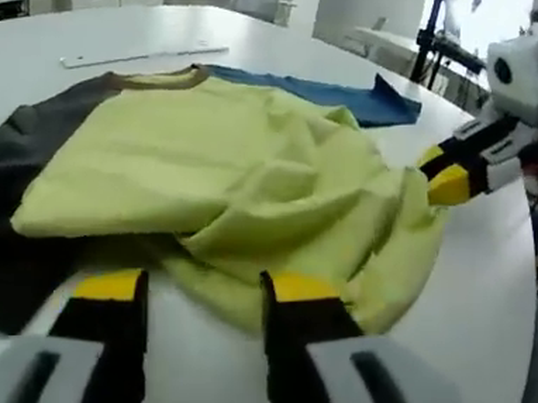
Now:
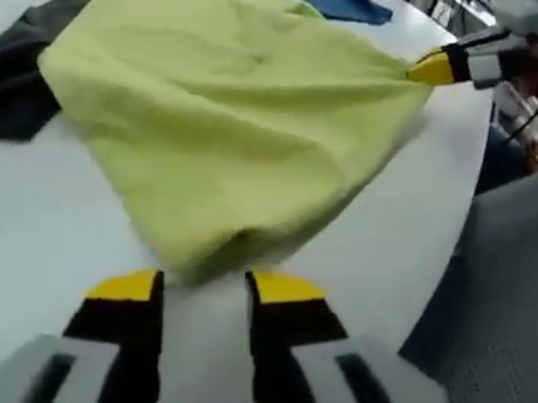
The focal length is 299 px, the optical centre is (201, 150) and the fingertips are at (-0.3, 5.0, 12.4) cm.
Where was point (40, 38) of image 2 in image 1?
[30, 158]
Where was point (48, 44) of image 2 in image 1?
[41, 167]
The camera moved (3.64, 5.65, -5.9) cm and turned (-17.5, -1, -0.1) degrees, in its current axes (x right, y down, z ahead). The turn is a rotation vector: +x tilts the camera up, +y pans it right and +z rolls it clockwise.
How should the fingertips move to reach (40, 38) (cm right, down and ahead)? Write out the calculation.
In image 1: (30, 158)
Lens distortion: too large to triangulate
Estimated depth ≈ 23.7 cm
Right of the camera ≈ -15.1 cm
Down from the camera ≈ -10.5 cm
Offset = (right, down, depth) - fingertips = (-15.1, -10.5, 23.7) - (-0.3, 5.0, 12.4) = (-14.8, -15.5, 11.3) cm
If I closed now, would that point be between the fingertips? no
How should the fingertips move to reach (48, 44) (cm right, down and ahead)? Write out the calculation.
In image 1: (41, 167)
Lens distortion: too large to triangulate
Estimated depth ≈ 23.2 cm
Right of the camera ≈ -13.8 cm
Down from the camera ≈ -9.6 cm
Offset = (right, down, depth) - fingertips = (-13.8, -9.6, 23.2) - (-0.3, 5.0, 12.4) = (-13.5, -14.6, 10.8) cm
If I closed now, would that point be between the fingertips? no
